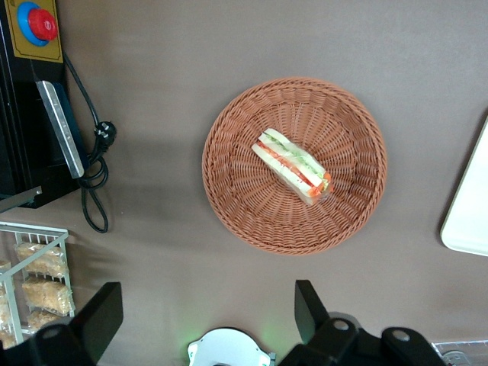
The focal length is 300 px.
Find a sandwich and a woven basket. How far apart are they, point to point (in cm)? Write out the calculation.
Sandwich: at (290, 162), depth ≈ 43.4 cm
Woven basket: at (314, 112), depth ≈ 48.2 cm
Offset across the image ≈ 9.7 cm
Depth offset = 48.2 - 43.4 = 4.8 cm
Straight-line distance = sqrt(offset across the image^2 + depth offset^2) = sqrt(9.7^2 + 4.8^2) = 10.8 cm
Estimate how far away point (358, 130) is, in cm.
46.1
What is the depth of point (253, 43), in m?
0.473
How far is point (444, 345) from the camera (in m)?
0.600
